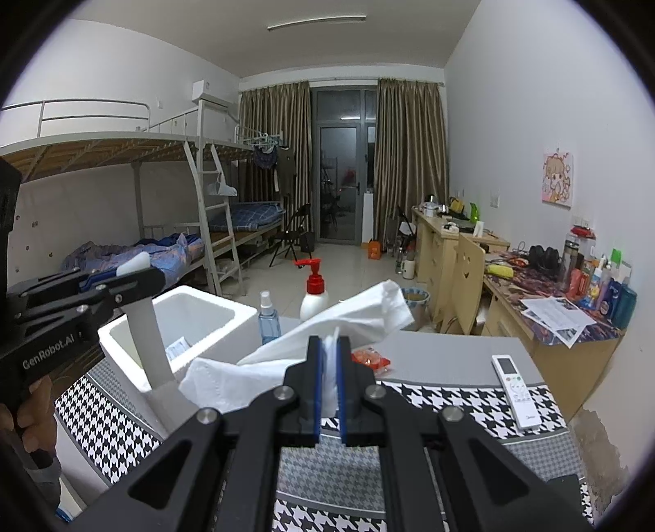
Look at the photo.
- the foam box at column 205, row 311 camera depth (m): 0.3
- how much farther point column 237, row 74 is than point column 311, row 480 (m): 2.8
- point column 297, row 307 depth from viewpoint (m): 2.2
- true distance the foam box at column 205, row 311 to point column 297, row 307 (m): 1.8
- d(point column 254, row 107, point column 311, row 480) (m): 4.6
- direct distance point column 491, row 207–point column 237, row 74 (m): 4.3
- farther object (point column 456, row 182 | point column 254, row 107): point column 254, row 107
